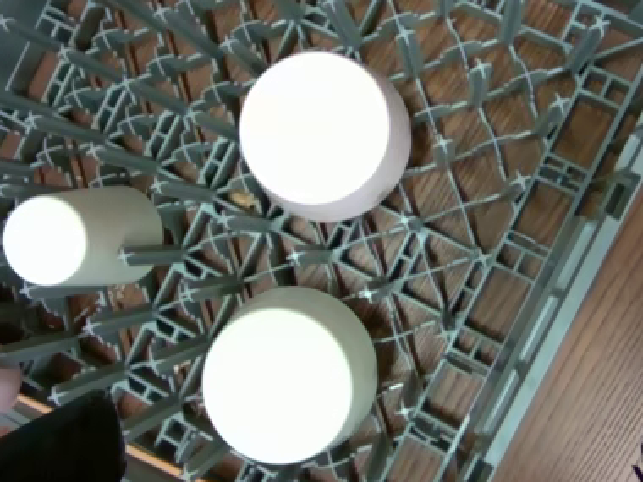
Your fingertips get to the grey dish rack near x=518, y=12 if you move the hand 8.9 cm right, 4.6 cm up and 31.7 cm forward.
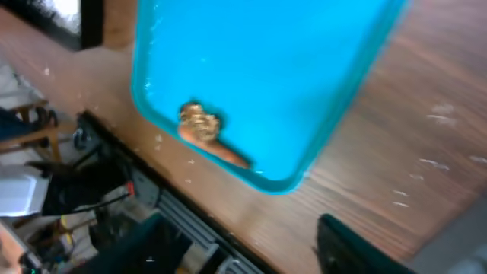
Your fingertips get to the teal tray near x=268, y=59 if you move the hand 3.0 cm right, 3.2 cm up and 23.1 cm forward.
